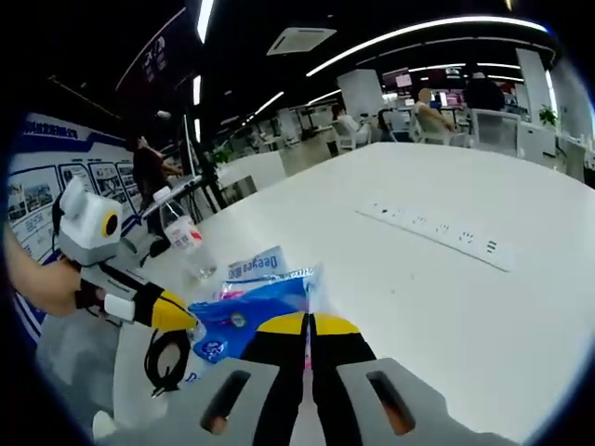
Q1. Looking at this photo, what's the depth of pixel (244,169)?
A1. 199.5 cm

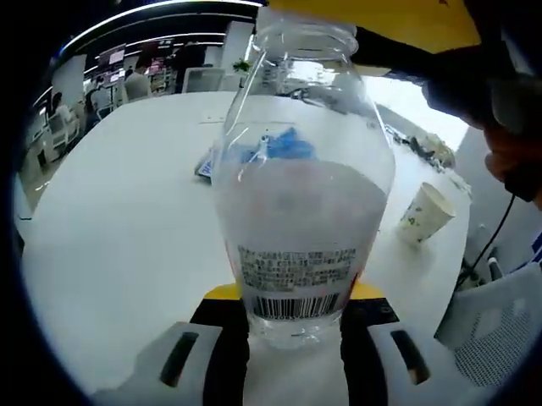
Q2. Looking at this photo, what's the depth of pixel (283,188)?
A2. 4.9 cm

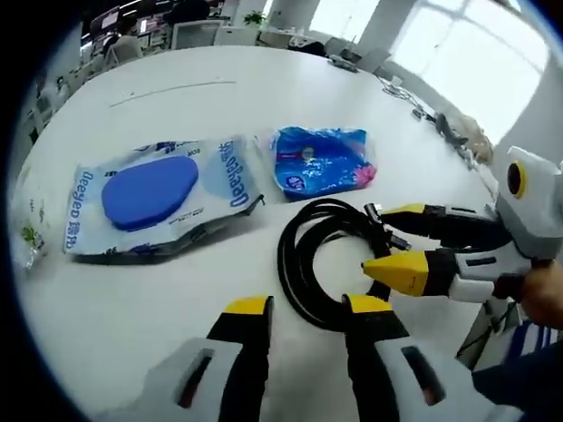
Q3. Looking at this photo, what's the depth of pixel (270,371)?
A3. 9.8 cm

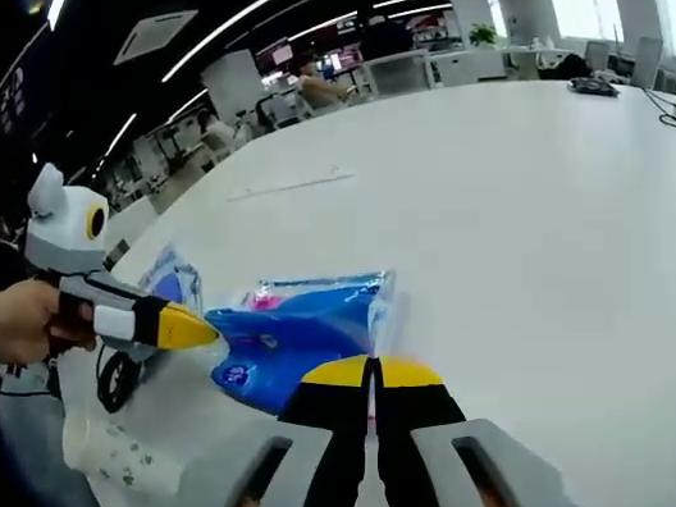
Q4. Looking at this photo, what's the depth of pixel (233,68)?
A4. 438.9 cm

